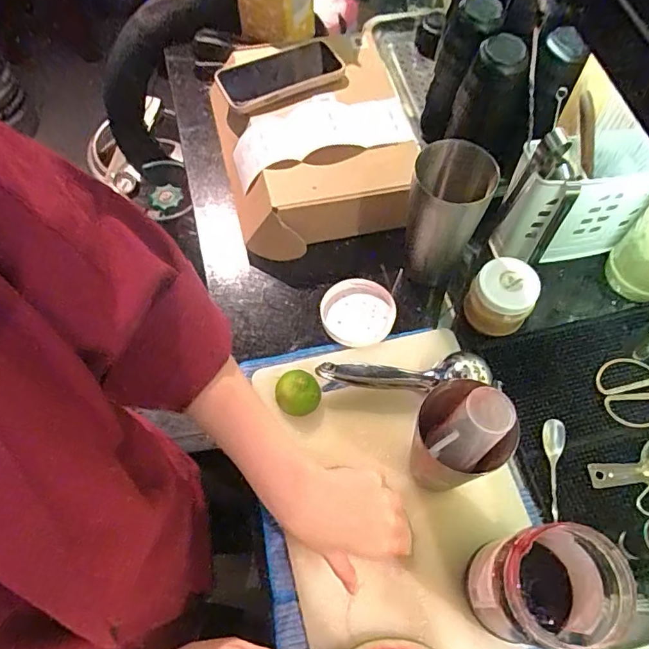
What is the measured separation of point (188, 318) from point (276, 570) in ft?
0.90

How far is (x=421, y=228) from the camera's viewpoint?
564mm

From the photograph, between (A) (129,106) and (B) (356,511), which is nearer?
(B) (356,511)

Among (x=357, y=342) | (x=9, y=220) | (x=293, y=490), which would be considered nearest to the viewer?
(x=9, y=220)

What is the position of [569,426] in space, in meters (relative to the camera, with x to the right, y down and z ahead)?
(0.280, 0.117, 0.550)

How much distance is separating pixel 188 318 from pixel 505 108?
0.48 m

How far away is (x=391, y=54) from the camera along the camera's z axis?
2.750 feet

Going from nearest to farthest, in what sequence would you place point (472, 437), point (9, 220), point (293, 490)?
point (9, 220), point (293, 490), point (472, 437)

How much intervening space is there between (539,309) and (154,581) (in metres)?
0.54

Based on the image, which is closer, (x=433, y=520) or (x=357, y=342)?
(x=433, y=520)

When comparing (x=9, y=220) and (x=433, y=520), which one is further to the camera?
(x=433, y=520)

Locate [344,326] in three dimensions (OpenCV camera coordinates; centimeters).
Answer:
(2.6, 0.5, 62.3)

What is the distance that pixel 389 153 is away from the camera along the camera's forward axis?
0.66 metres

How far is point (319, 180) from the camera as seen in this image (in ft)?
2.09

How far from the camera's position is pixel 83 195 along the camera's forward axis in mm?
352

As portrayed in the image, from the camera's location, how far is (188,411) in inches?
14.58

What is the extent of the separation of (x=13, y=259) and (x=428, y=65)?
2.500ft

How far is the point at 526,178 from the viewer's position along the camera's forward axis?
1.761ft

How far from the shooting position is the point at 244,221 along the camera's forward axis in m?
0.67

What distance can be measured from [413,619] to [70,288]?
1.324 ft

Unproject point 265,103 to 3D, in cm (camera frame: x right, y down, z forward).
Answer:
(-7.5, -28.3, 69.7)

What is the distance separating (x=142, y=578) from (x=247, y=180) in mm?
488

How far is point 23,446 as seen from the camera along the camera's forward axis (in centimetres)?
24.2
